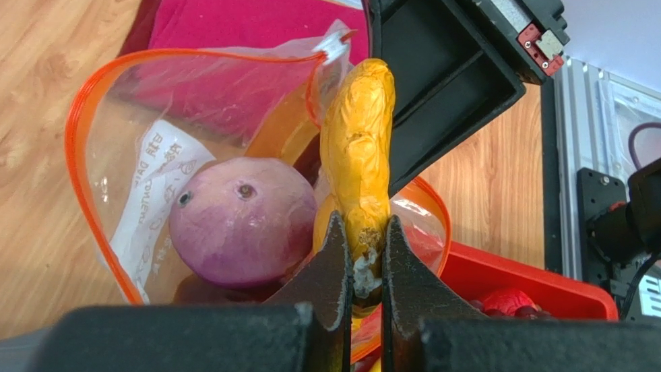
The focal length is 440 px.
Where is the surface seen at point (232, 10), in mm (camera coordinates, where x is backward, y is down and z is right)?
(-504, -201, -110)

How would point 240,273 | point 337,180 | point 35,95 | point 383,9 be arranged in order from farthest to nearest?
point 35,95 > point 240,273 > point 383,9 > point 337,180

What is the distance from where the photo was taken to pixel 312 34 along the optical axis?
0.519m

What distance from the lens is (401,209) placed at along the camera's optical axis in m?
0.200

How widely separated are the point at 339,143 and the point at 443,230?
3.85 inches

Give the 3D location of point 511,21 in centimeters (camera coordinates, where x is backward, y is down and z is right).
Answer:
(-14.6, -5.8, 6.4)

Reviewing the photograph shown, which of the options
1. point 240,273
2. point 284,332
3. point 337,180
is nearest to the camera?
point 284,332

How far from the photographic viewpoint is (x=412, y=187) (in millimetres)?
205

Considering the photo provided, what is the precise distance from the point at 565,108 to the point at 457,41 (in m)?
0.526

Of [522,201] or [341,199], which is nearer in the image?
[341,199]

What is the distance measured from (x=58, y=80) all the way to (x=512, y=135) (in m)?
0.523

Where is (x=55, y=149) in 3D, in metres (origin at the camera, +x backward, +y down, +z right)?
(-0.427, -0.034, -0.253)

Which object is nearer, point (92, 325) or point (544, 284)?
point (92, 325)

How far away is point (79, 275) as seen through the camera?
385 mm

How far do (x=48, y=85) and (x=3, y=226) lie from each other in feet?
0.483

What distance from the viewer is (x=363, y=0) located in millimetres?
170

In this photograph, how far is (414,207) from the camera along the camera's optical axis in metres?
0.202

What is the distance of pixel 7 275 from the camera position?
1.231ft

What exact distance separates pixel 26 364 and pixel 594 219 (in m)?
0.556

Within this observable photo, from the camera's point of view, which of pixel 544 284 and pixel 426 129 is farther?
pixel 544 284

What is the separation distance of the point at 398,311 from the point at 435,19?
0.426 feet

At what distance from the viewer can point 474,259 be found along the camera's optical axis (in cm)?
37.9

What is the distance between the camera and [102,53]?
48.1cm
